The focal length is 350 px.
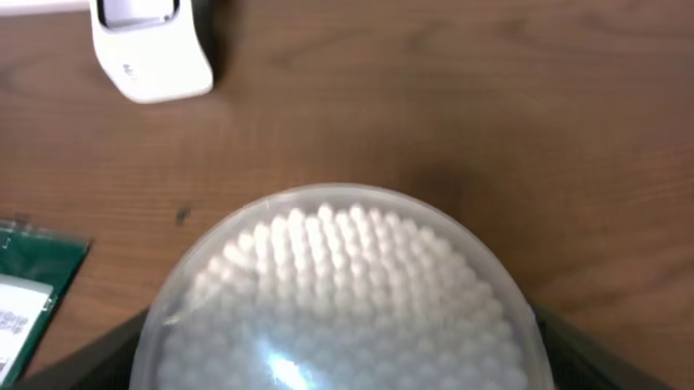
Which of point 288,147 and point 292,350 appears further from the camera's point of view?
point 288,147

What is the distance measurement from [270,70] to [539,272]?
0.293m

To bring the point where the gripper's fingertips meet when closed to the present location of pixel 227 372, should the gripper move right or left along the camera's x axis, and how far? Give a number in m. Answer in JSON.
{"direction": "left", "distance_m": 0.022}

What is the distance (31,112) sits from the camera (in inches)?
14.00

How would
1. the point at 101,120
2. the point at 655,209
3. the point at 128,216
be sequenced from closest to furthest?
the point at 655,209 → the point at 128,216 → the point at 101,120

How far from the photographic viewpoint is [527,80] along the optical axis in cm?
31.4

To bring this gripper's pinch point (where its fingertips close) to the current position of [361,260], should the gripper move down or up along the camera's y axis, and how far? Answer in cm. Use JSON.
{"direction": "up", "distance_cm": 1.9}

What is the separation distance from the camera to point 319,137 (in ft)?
1.015

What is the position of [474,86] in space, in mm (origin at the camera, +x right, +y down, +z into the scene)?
(118, -97, 317)

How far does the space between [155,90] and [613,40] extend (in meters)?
0.431

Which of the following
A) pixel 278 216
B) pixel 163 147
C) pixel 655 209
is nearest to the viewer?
pixel 278 216

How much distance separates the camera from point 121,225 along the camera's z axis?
29.1 centimetres

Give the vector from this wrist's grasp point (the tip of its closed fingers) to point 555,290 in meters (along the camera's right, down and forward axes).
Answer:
(0.145, 0.032, 0.144)

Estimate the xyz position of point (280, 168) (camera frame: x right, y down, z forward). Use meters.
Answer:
(-0.054, -0.021, 0.300)

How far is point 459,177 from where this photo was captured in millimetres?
281

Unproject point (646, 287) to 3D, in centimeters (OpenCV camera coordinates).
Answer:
(20.4, 6.3, 23.4)

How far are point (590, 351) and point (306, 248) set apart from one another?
6.2 centimetres

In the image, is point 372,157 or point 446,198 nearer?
point 446,198

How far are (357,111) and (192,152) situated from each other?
153mm

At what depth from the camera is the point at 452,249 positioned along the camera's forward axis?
0.283 ft

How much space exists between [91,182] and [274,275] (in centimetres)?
31.5

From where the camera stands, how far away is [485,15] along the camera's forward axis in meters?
0.352

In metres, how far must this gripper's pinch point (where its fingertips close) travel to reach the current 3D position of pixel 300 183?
0.205

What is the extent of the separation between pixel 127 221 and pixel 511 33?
39.1cm

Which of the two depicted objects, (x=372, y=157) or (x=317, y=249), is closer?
(x=317, y=249)

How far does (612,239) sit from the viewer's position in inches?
9.81

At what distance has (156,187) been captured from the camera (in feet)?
0.995
